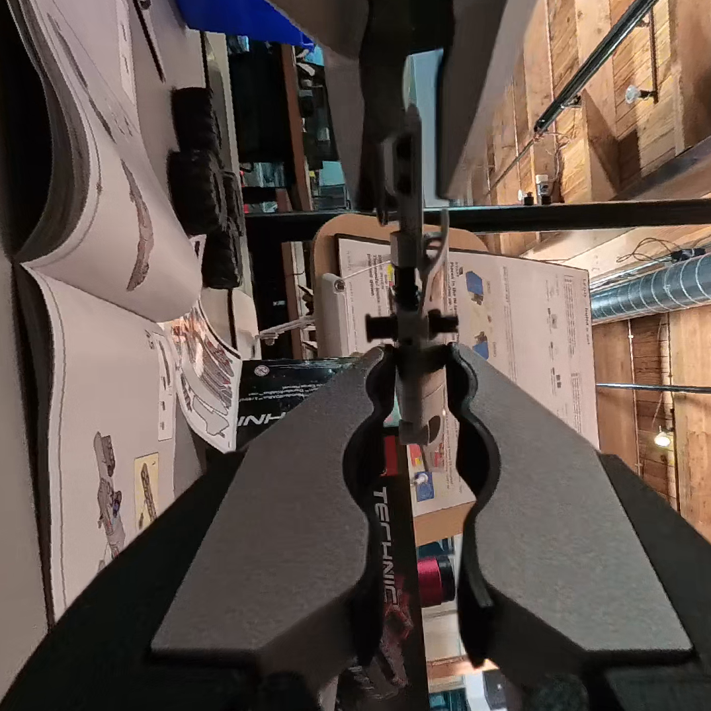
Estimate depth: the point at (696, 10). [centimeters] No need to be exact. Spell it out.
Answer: Three hundred thirty-five centimetres.
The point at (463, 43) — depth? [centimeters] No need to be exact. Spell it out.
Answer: Twelve centimetres.
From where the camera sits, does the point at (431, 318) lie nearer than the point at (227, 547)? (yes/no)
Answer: No.
